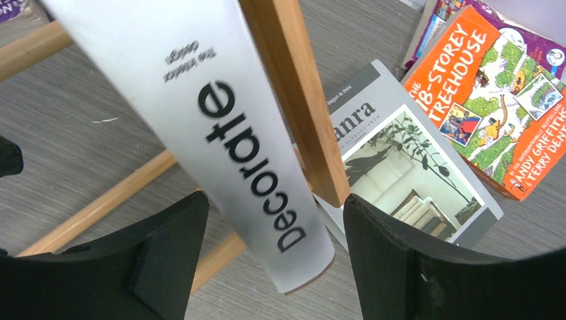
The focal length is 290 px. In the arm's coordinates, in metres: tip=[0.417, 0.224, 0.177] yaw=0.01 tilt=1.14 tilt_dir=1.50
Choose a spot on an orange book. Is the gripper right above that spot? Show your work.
Orange book: at (486, 93)
Spot straight below the gripper: (273, 198)
Error right in the image ≈ 0.261 m
Error up in the image ≈ 0.140 m
Image right, in the arm's axes = (cos(yaw), sin(yaw)) = (cos(0.01), sin(0.01)) = (1.000, 0.010)
Image up, in the arm's axes = (-sin(yaw), cos(yaw)) = (-0.010, 1.000)
Move = error right × image right + error up × image up = 0.261 × (1.000, 0.010) + 0.140 × (-0.010, 1.000) = (0.260, 0.143) m
Target = tip + move = (0.417, 0.224) + (0.260, 0.143) = (0.677, 0.367) m
Distance to move = √(0.260² + 0.143²) = 0.297 m
Lined up (within 0.02 m)? 0.297 ≥ 0.02, so no
